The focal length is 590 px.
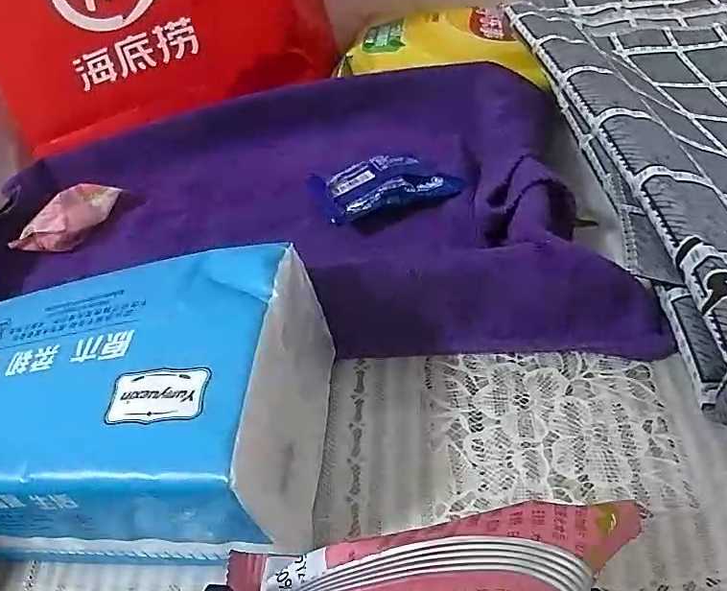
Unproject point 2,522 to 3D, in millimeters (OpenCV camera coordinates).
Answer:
(-112, 61, 146)

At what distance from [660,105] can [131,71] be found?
1.044ft

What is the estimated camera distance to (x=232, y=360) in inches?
5.57

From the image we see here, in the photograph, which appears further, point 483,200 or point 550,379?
point 483,200

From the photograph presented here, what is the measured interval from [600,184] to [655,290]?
0.086 m

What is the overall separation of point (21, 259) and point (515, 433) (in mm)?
317

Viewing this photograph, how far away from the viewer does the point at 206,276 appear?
16.9cm

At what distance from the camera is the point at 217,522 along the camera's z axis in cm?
13.0

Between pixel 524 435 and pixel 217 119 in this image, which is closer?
pixel 524 435

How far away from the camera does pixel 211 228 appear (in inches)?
12.10

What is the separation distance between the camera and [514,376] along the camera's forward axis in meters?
0.194

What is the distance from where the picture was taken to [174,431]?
129 millimetres

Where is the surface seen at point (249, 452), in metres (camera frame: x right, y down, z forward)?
(-0.026, 0.035, 0.129)

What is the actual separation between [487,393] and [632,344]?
0.178 feet

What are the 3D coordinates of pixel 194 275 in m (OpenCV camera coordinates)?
(-0.050, -0.007, 0.170)

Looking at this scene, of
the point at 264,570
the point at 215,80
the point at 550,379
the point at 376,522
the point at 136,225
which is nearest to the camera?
the point at 264,570

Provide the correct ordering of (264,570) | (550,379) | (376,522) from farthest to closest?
(550,379) → (376,522) → (264,570)

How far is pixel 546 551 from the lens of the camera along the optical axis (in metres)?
0.087

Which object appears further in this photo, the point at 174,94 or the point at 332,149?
the point at 174,94

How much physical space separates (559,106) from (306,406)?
0.246 m

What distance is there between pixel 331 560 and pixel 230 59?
333 millimetres

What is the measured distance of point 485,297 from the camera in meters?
0.192

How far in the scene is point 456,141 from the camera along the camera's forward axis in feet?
1.012
